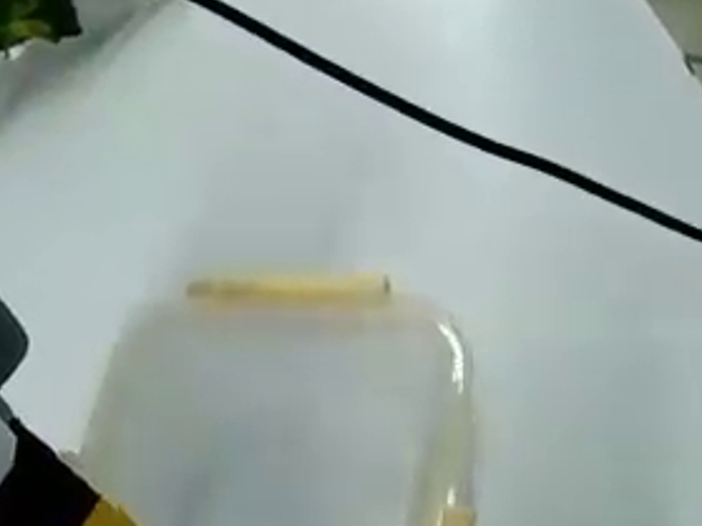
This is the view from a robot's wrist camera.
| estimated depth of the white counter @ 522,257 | 23.1 cm |
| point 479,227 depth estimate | 24.5 cm |
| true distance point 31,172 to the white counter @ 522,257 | 38.3 cm |
